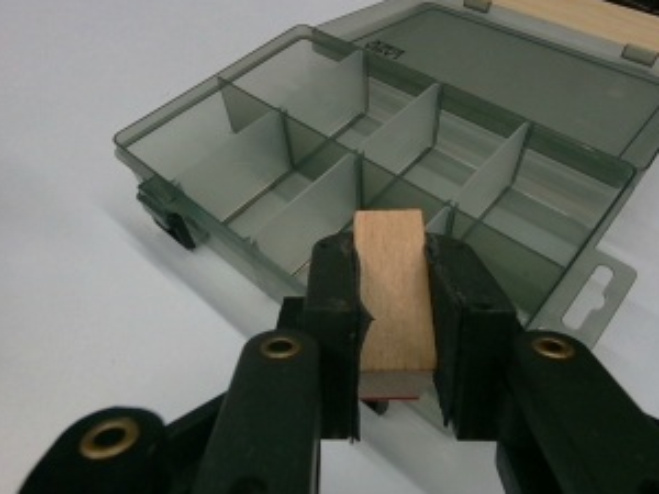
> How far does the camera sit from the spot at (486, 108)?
~0.222 m.
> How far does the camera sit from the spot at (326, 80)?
~0.245 m.
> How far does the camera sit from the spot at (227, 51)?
~0.338 m.
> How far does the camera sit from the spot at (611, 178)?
~0.200 m.
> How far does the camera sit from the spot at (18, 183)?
~0.270 m.
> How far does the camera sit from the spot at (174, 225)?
~0.213 m.
